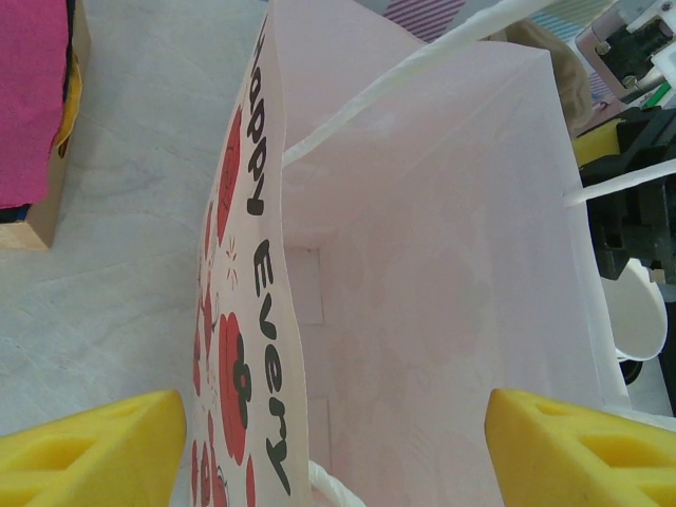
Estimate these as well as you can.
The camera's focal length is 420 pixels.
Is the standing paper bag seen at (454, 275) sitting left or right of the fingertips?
Right.
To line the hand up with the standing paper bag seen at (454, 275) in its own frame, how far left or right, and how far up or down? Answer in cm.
Right by 6.0 centimetres, down by 2.6 centimetres.
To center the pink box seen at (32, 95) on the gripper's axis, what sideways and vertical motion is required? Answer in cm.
Left by 21.2 centimetres, up by 4.6 centimetres.
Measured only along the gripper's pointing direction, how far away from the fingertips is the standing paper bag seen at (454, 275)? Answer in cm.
Approximately 11.1 centimetres.
